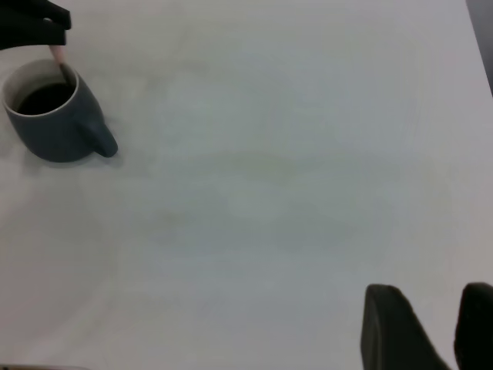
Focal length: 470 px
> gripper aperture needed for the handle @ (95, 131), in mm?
Side to side, the width of the handle @ (95, 131) is about 29 millimeters.
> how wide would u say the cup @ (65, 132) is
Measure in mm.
To grasp the cup @ (65, 132), the gripper must open about 89 millimeters.
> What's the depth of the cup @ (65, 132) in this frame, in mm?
The range from the camera to the cup @ (65, 132) is 512 millimeters.
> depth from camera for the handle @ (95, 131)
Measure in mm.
The handle @ (95, 131) is at a depth of 517 millimeters.
